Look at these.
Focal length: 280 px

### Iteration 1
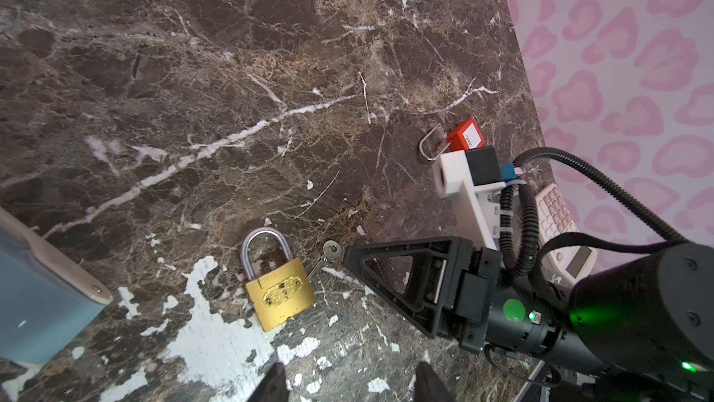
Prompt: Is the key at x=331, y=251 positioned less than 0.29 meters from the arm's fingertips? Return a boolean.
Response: true


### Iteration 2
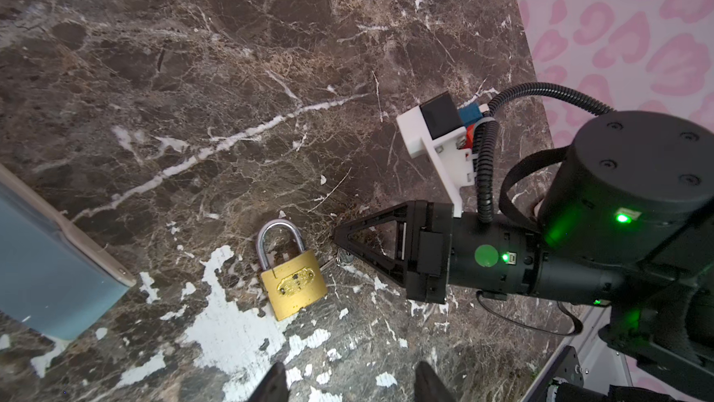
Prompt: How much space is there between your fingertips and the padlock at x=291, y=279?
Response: 0.135 meters


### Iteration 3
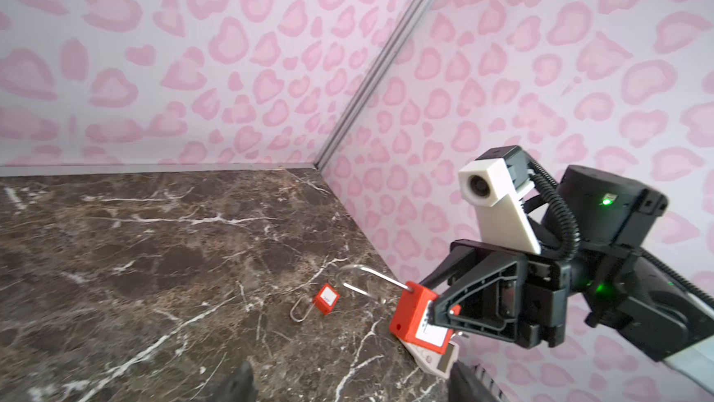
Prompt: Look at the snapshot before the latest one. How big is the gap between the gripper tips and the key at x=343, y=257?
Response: 0.175 meters

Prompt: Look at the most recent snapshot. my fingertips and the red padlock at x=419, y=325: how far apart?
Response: 0.118 meters

